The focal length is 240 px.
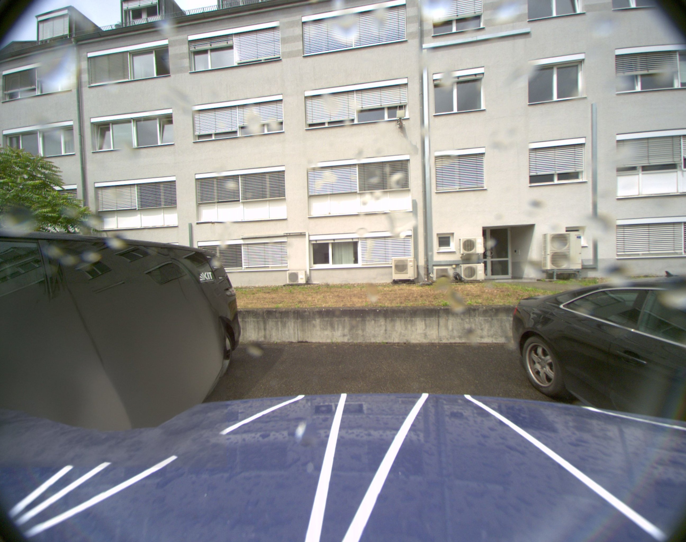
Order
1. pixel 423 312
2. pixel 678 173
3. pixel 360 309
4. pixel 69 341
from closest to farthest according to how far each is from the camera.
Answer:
pixel 69 341
pixel 423 312
pixel 360 309
pixel 678 173

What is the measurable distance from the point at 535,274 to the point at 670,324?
910cm

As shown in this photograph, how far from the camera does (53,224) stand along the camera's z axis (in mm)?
8653

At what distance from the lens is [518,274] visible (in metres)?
10.4

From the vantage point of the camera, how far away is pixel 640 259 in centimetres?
883

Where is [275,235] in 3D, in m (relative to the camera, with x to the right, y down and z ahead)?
(-2.98, -1.66, 10.44)

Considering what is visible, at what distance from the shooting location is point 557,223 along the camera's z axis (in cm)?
898

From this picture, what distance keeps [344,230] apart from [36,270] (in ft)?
28.7

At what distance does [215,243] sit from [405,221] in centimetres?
836

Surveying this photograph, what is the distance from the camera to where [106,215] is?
1166 cm

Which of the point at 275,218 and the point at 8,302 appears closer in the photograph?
the point at 8,302

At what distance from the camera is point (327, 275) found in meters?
10.2

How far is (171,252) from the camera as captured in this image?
11.2m

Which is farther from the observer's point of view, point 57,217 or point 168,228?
point 168,228

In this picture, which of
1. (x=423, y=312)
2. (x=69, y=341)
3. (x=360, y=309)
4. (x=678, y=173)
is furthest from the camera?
(x=678, y=173)

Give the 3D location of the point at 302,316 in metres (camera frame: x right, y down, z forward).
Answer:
(-0.85, 0.86, 4.87)

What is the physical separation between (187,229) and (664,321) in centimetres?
1342

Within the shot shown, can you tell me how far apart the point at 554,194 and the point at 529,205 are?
96 centimetres

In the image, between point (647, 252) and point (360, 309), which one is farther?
point (647, 252)

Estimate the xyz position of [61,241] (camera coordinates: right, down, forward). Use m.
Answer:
(-13.86, -1.58, 11.82)

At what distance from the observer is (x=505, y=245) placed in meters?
11.6

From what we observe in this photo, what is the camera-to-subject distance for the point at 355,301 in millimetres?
6585

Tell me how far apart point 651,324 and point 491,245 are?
1016 cm
